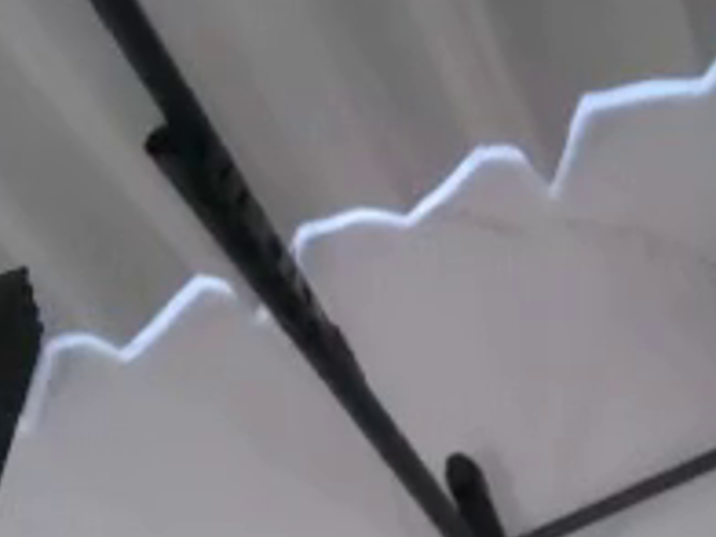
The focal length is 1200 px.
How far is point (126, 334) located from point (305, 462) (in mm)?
362

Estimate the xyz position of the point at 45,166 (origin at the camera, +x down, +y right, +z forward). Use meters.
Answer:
(-0.122, -0.374, 1.454)

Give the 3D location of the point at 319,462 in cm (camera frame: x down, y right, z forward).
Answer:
(23.3, -4.3, 141.4)

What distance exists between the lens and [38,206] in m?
1.49

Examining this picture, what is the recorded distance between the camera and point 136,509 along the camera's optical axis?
147.3 centimetres

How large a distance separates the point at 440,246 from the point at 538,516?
0.42 m

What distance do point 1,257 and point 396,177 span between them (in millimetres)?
511

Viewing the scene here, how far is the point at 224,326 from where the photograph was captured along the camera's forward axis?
159.2 cm

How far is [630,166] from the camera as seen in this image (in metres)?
1.51

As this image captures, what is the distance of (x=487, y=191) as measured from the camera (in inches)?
61.91

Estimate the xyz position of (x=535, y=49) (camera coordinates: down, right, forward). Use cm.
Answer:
(-26.9, 22.1, 147.8)

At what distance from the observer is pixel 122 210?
1523mm

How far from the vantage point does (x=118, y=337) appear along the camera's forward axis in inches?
64.39

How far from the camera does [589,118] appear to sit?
157.7 cm

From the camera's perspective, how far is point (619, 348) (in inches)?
53.51
